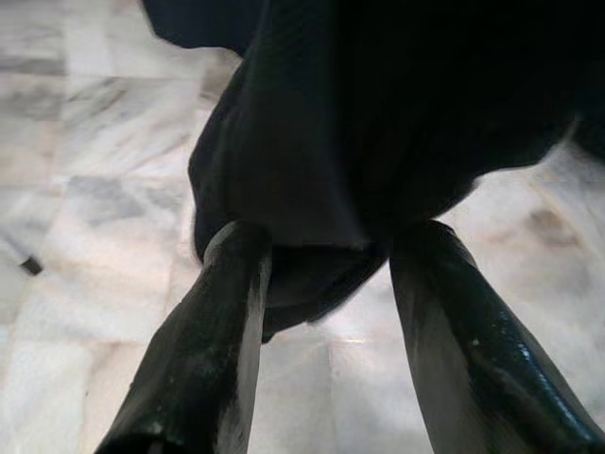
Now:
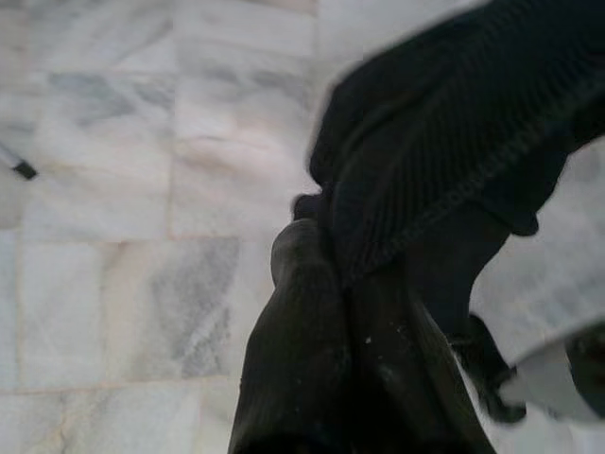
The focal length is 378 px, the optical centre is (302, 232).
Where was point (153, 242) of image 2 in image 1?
[146, 344]
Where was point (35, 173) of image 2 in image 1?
[41, 269]
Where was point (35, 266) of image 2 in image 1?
[22, 365]
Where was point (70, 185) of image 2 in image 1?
[72, 283]
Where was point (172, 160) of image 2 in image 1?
[174, 261]
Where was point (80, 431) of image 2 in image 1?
out of view
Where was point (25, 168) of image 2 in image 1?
[32, 265]
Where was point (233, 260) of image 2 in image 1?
hidden
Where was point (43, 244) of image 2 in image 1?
[34, 342]
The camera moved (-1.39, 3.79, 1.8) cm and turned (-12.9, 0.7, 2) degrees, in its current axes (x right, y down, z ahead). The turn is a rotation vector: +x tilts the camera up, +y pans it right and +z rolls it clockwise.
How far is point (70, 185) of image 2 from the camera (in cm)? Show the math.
Match in image 1: (72, 283)
Lens distortion: small
Corrected for the turn = (72, 283) rotated by (12.9, -0.7, -2) degrees = (68, 206)
Parallax in y = 206 - 185 = 21 px
Pixels from centre = 206 - 232 = -26 px
Depth = (focal length * move down - pixels from centre * move ahead) / parallax = (378 * 3.79 - (-26) * 1.8) / 21 = (1432.62 - (-46.8)) / 21 = 1479.42 / 21 = 70.4 cm
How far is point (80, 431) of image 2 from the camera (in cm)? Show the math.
Match in image 1: out of view, so can't triangulate
Depth by eye ~ 61.2 cm
